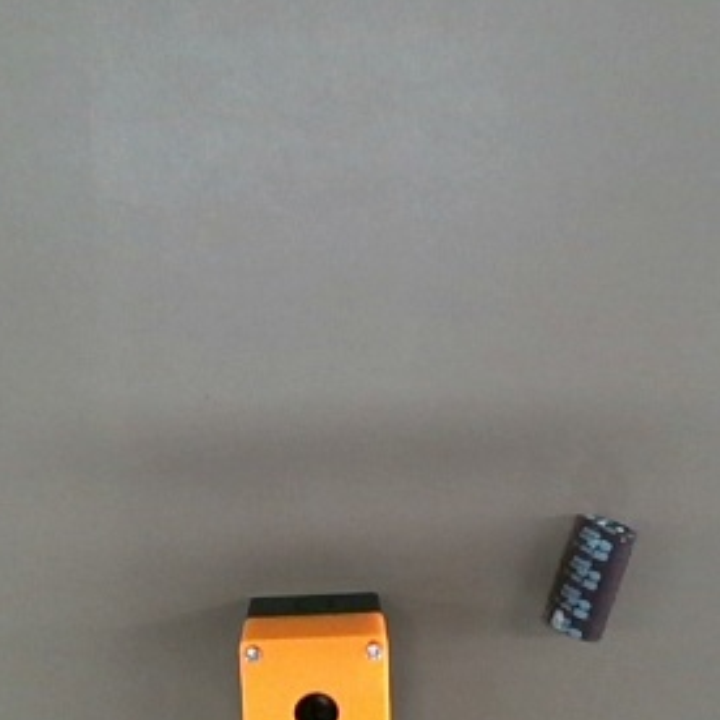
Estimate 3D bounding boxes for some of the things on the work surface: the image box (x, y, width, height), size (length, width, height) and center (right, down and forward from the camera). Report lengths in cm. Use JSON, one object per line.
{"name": "black cylindrical capacitor", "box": [545, 514, 92, 128], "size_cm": [6.4, 2.9, 2.7], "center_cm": [12.1, 11.4, 53.7]}

